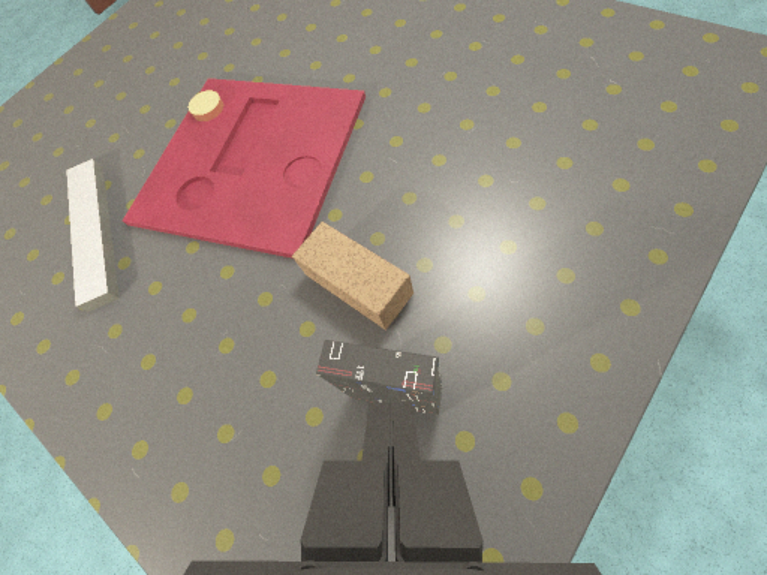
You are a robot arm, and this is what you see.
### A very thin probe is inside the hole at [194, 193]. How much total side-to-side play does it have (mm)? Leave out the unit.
45

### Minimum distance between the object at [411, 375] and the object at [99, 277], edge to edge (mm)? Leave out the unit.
266

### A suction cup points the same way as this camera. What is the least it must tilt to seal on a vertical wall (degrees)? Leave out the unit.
65

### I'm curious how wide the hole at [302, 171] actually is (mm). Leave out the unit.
43

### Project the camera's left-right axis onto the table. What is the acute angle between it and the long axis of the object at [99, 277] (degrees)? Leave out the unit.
67

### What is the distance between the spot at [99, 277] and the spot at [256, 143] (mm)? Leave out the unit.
219

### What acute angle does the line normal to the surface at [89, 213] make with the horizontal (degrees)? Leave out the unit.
90

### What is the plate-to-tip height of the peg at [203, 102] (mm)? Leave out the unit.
10

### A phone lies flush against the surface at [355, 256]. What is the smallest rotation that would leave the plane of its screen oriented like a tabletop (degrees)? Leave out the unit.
0

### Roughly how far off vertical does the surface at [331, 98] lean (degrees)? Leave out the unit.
90

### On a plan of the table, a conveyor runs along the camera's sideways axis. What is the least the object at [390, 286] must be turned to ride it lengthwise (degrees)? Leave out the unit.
37

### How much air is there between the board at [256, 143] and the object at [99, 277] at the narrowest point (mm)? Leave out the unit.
20

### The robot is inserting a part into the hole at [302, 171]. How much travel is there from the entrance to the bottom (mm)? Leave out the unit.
3

